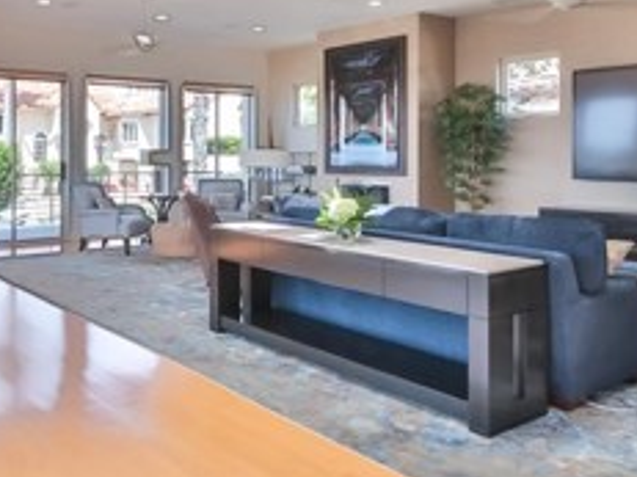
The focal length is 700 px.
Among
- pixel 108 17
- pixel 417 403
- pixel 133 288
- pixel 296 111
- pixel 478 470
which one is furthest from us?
pixel 296 111

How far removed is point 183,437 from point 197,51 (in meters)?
7.89

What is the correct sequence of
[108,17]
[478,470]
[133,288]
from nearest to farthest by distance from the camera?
[478,470], [133,288], [108,17]

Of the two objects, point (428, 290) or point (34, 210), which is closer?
point (428, 290)

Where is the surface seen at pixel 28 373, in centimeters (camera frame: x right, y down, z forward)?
(-163, 77, 373)

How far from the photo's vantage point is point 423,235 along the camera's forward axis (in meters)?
4.32

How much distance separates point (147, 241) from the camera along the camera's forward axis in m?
9.02

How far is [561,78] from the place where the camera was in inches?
324

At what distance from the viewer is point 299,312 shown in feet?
16.2

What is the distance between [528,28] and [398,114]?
1.64 metres

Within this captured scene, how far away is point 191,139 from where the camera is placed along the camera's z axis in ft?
33.5

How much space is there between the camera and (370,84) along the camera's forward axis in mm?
9074

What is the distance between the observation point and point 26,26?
7.96 meters

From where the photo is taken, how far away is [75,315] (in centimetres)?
509

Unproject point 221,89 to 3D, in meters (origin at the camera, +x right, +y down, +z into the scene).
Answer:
(-1.52, -2.28, 10.42)

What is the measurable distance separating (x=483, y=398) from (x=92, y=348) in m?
2.27

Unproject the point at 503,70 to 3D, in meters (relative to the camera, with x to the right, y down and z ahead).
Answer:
(1.99, -1.99, 8.68)

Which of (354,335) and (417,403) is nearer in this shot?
(417,403)

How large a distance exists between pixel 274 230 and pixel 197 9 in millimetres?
3985

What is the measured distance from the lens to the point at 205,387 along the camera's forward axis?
375cm

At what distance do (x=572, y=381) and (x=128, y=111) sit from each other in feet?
23.8

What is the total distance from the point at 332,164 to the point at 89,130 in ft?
10.9

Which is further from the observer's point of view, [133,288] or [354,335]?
[133,288]
